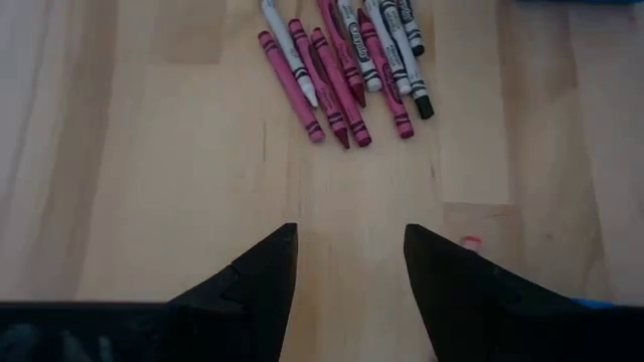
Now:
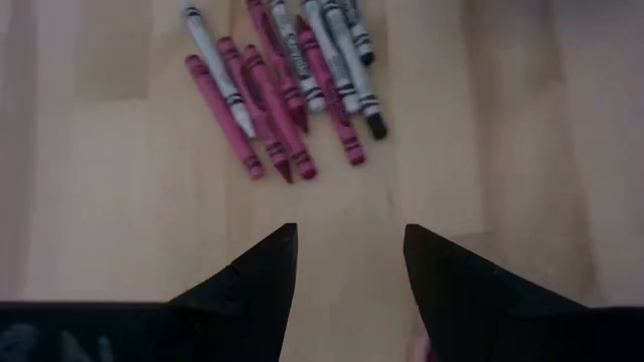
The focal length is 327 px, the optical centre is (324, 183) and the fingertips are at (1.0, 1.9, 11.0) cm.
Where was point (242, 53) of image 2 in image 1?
[310, 34]
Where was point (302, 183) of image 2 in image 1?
[357, 150]
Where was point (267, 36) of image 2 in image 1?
[332, 22]
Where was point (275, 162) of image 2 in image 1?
[334, 129]
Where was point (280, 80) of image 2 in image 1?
[342, 61]
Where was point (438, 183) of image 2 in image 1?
[473, 161]
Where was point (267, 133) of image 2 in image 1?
[328, 104]
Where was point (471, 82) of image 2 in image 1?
[503, 80]
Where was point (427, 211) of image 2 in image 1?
[463, 185]
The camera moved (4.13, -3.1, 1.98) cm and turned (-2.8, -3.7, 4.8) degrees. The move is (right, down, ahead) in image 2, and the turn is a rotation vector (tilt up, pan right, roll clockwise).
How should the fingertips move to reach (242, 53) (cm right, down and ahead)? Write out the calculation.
Same point in image 1: (310, 34)
Lens distortion: small
Corrected for the turn = (310, 34) rotated by (2.8, 3.7, -4.8) degrees = (318, 15)
Parallax in x = 318 - 242 = 76 px
Pixels from centre = 318 - 324 = -6 px
Depth = (focal length * move right - pixels from centre * move ahead) / parallax = (327 * 4.13 - (-6) * 1.98) / 76 = (1350.51 - (-11.88)) / 76 = 1362.39 / 76 = 17.9 cm
Right of the camera = (x - centre x) * depth / focal length = (242 - 324) * 17.9 / 327 = -4.5 cm
Down from the camera = (y - centre y) * depth / focal length = (53 - 183) * 17.9 / 327 = -7.1 cm
From the fingertips = (right, down, depth) - fingertips = (-4.5, -7.1, 17.9) - (1.0, 1.9, 11.0) = (-5.5, -9.0, 6.9) cm
If I closed now, would that point be between the fingertips? no
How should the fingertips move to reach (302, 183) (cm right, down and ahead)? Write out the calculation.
Same point in image 1: (357, 150)
Lens distortion: small
Corrected for the turn = (357, 150) rotated by (2.8, 3.7, -4.8) degrees = (375, 130)
Parallax in x = 375 - 302 = 73 px
Pixels from centre = 375 - 324 = 51 px
Depth = (focal length * move right - pixels from centre * move ahead) / parallax = (327 * 4.13 - 51 * 1.98) / 73 = (1350.51 - 100.98) / 73 = 1249.53 / 73 = 17.1 cm
Right of the camera = (x - centre x) * depth / focal length = (302 - 324) * 17.1 / 327 = -1.2 cm
Down from the camera = (y - centre y) * depth / focal length = (183 - 183) * 17.1 / 327 = 0.0 cm
From the fingertips = (right, down, depth) - fingertips = (-1.2, 0.0, 17.1) - (1.0, 1.9, 11.0) = (-2.2, -1.9, 6.1) cm
If I closed now, would that point be between the fingertips? no
